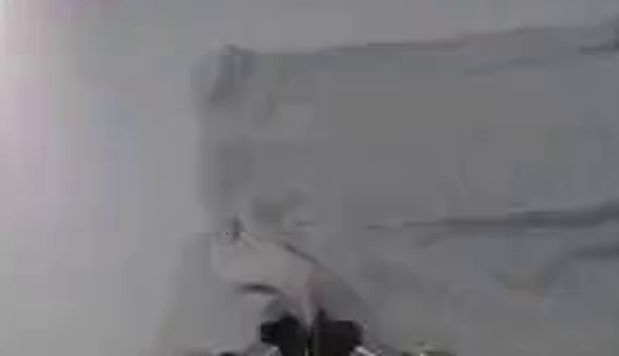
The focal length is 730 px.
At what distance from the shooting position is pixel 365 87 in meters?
0.456

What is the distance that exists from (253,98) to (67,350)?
0.211 m

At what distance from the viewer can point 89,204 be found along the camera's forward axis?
371mm

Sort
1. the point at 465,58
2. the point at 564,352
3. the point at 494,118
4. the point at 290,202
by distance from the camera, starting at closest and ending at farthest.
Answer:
the point at 564,352 < the point at 290,202 < the point at 494,118 < the point at 465,58

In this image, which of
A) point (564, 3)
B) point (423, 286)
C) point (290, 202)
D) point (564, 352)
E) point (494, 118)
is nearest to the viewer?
point (564, 352)

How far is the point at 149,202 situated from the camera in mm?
371

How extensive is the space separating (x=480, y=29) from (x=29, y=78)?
32.1 cm

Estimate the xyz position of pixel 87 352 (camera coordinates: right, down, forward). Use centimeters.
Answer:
(-8.9, 7.0, 28.9)

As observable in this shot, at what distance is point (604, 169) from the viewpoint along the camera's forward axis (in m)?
0.375

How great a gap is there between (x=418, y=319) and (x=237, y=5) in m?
0.376

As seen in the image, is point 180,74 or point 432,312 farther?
point 180,74

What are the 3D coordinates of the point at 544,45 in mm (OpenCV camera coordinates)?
(156, -89, 495)

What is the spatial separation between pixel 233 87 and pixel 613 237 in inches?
9.56

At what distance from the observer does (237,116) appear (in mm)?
437

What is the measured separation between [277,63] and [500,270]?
0.782 ft

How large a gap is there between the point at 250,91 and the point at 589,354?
10.38 inches

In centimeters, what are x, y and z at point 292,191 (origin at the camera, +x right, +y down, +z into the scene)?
(-0.9, 0.6, 36.8)

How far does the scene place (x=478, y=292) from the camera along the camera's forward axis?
30.0cm

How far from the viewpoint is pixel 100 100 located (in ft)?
1.520

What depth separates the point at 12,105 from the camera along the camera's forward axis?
1.518ft

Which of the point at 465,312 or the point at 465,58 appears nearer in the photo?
the point at 465,312

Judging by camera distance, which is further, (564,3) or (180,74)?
(564,3)

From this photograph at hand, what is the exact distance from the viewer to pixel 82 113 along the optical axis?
1.478 feet
